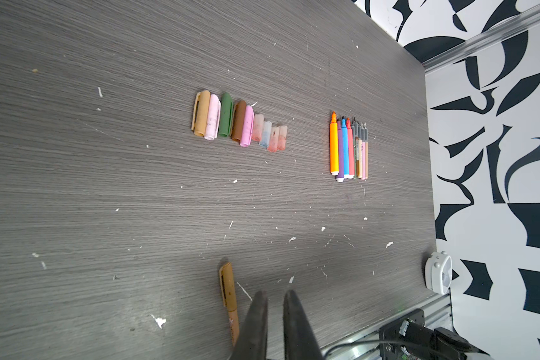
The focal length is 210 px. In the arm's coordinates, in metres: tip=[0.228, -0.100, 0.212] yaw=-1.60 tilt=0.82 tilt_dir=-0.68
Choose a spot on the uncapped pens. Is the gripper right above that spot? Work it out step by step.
Uncapped pens: pixel (346, 150)
Going straight down, the gripper lands at: (180, 250)
Error right in the picture ≈ 0.306 m
Error up in the picture ≈ 0.165 m
Picture right, in the arm's axes = (cos(yaw), sin(yaw)) = (cos(-1.60), sin(-1.60)) = (-0.029, -1.000)
Picture up, in the arm's axes = (-sin(yaw), cos(yaw)) = (1.000, -0.029)
Move = error right × picture right + error up × picture up = 0.306 × (-0.029, -1.000) + 0.165 × (1.000, -0.029) = (0.156, -0.311) m
New position = tip + move = (0.228, -0.100) + (0.156, -0.311) = (0.384, -0.411) m
Distance to move = √(0.156² + (-0.311)²) = 0.348 m
Lined up (within 0.02 m)? 0.348 ≥ 0.02, so no
